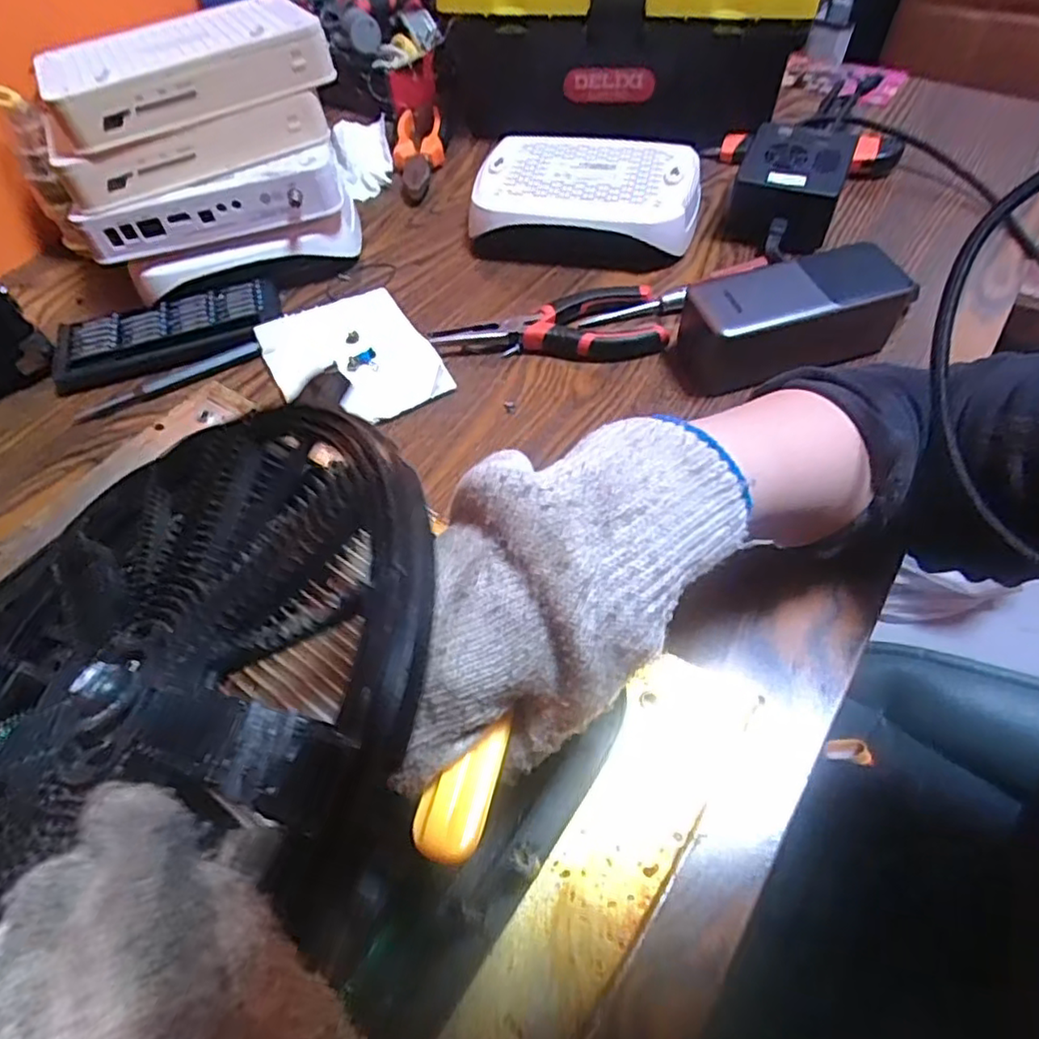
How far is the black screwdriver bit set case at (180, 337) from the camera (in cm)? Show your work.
Edges: (52, 366), (281, 308)
Real size parallel to the image plane ≈ 17.0 cm
Size in pixels = √((281 − 52)² + (366 − 308)²) = 236 px
Focal length ≈ 630 px
Depth = focal length × real size ÷ size in pixels = 630 × 17.0 ÷ 236 = 45.4 cm
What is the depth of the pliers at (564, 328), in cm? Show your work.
Edges: (428, 334), (670, 334)
Real size parallel to the image plane ≈ 16.9 cm
Size in pixels = 670 − 428 = 242 px
Depth = focal length × real size ÷ size in pixels = 630 × 16.9 ÷ 242 = 44.0 cm
